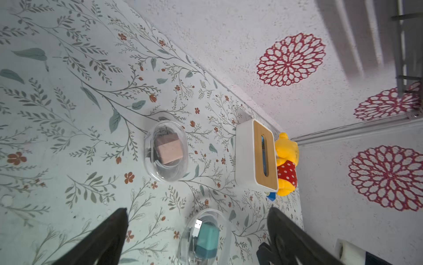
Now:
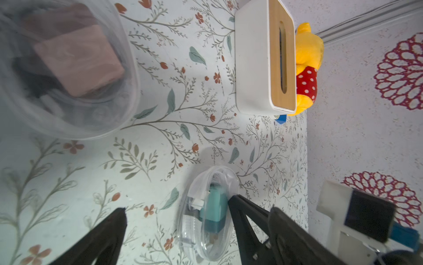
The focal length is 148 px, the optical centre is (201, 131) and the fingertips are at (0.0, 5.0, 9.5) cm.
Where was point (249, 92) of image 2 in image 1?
[243, 172]
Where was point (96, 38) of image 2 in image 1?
[177, 144]
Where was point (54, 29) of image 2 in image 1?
[166, 141]
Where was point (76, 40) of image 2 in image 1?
[171, 144]
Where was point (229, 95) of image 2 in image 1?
[230, 172]
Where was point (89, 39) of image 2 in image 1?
[175, 144]
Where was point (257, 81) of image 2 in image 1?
[248, 166]
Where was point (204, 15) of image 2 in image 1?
[218, 128]
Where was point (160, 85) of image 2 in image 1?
[193, 161]
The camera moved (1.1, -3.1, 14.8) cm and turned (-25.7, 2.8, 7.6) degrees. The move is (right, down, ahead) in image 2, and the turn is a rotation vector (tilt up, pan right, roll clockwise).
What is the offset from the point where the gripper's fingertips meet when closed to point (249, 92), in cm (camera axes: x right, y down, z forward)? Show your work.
Match in image 1: (243, 172)
Lens distortion: small
Without the rotation = (243, 172) rotated by (25.7, -2.8, -7.6) degrees = (235, 99)
Parallax in x = 235 − 249 = -14 px
Pixels from centre = 235 − 201 = 34 px
Depth = (focal length × move right − pixels from centre × move ahead) ÷ parallax = (148 × 1.1 − 34 × 14.8) ÷ (-14) = (162.8 − 503.2) ÷ (-14) = -340.4 ÷ (-14) = 24.3 cm
Right of the camera ≈ 8.0 cm
Down from the camera ≈ -6.0 cm
From the fingertips = (right, down, depth) − fingertips = (8.0, -6.0, 24.3) − (0.0, 5.0, 9.5) = (8.0, -11.0, 14.8) cm
Would the fingertips close on that exact spot? no
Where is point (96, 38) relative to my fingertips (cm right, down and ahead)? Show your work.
Match in image 1: (177, 144)
Lens distortion: small
Without the rotation = (177, 144) rotated by (25.7, -2.8, -7.6) degrees = (165, 79)
Parallax in x = 165 − 96 = 69 px
Pixels from centre = 165 − 201 = -36 px
Depth = (focal length × move right − pixels from centre × move ahead) ÷ parallax = (148 × 1.1 − (-36) × 14.8) ÷ 69 = (162.8 − (-532.8)) ÷ 69 = 695.6 ÷ 69 = 10.1 cm
Right of the camera ≈ -7.1 cm
Down from the camera ≈ -5.9 cm
From the fingertips = (right, down, depth) − fingertips = (-7.1, -5.9, 10.1) − (0.0, 5.0, 9.5) = (-7.1, -10.9, 0.6) cm
Would the fingertips close on that exact spot? no
